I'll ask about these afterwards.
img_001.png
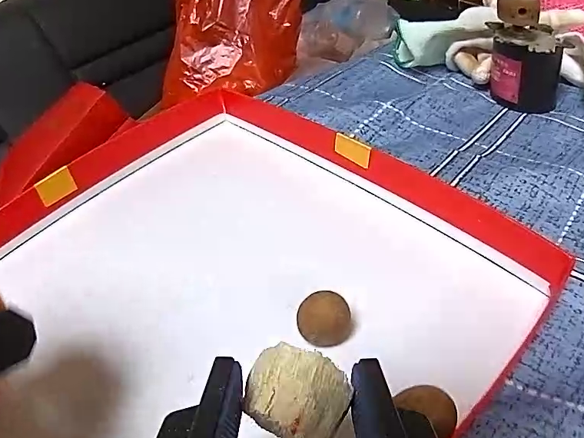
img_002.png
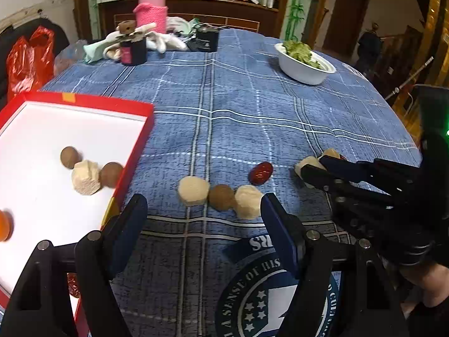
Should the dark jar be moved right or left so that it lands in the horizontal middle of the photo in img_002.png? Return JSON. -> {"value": "right"}
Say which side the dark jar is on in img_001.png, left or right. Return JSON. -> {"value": "right"}
